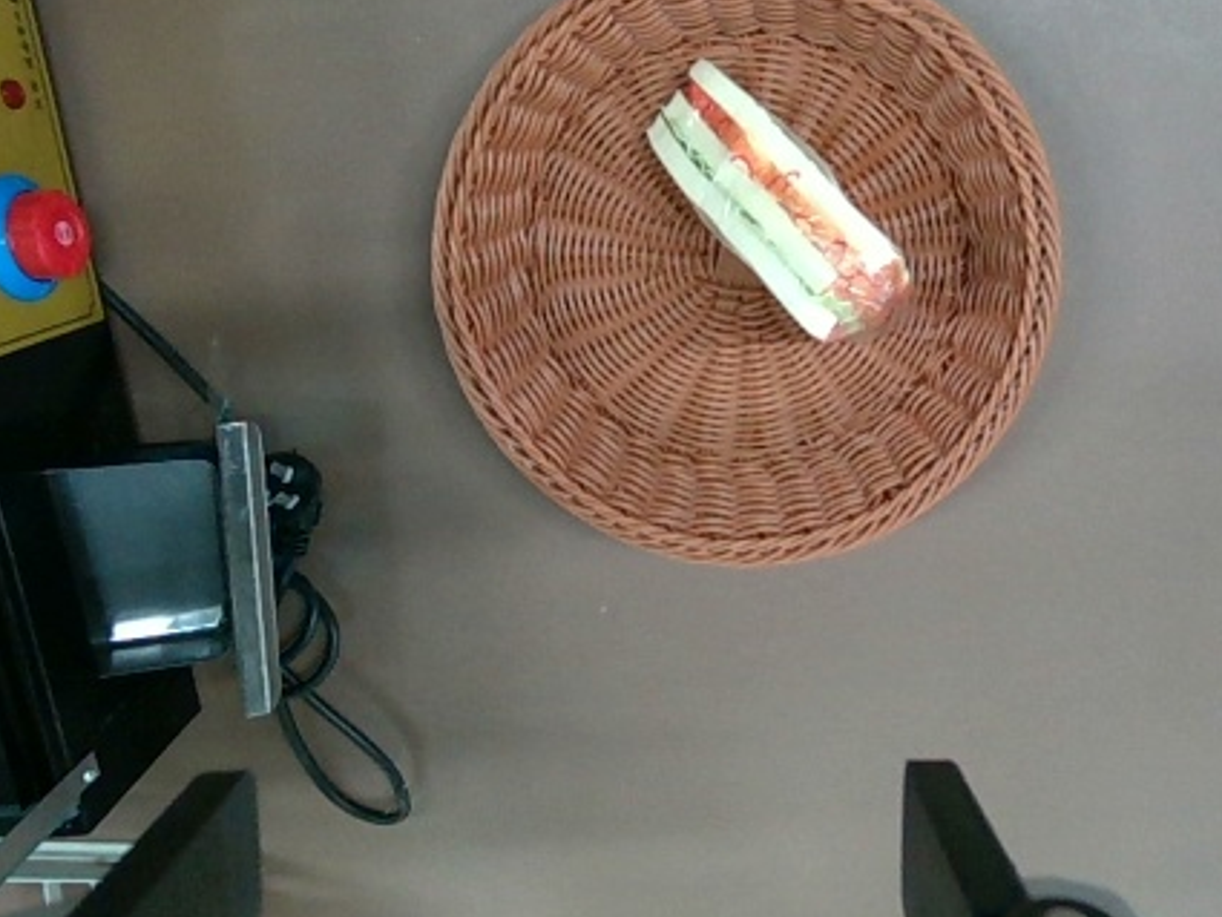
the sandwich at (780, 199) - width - 5cm
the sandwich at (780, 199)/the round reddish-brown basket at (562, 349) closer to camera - The sandwich
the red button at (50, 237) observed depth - 51cm
